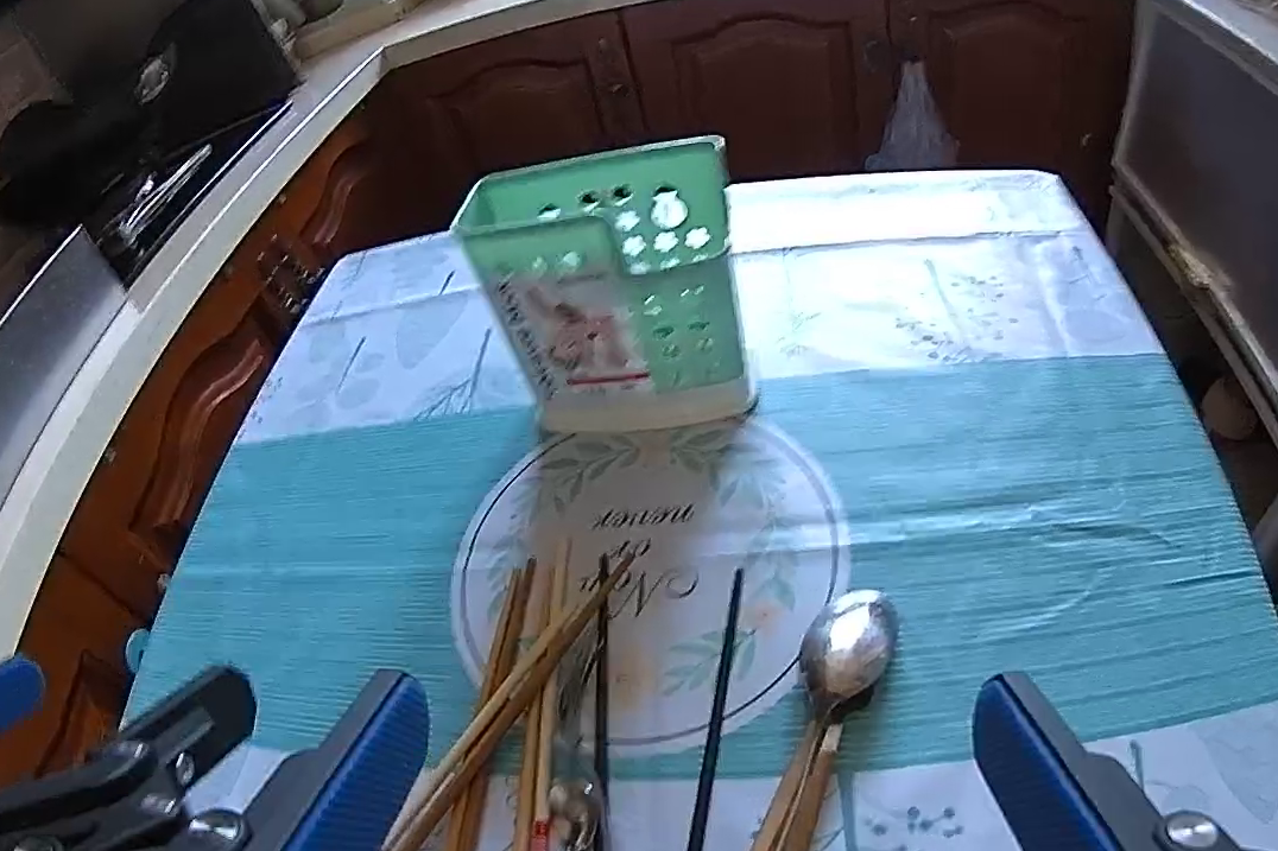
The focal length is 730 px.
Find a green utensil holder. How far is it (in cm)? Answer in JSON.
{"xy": [602, 259], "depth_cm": 32.0}
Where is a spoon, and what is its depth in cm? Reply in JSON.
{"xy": [853, 634], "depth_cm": 29.8}
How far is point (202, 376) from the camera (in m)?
0.552
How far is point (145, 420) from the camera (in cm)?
47.2
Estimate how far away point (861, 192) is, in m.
0.531
